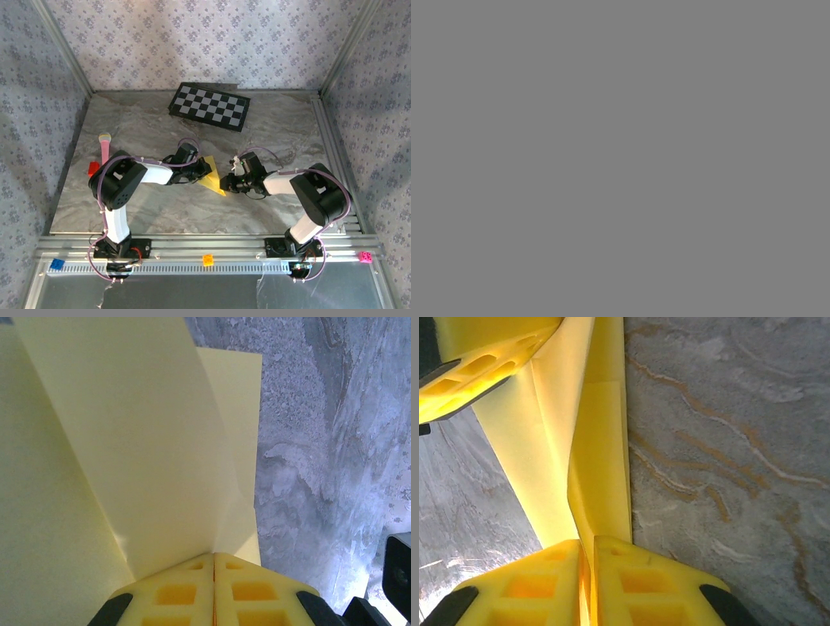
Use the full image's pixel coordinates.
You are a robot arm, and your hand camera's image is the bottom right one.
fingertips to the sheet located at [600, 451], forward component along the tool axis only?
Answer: Approx. 13 mm.
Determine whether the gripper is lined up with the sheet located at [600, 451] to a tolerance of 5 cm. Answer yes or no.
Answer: Yes.
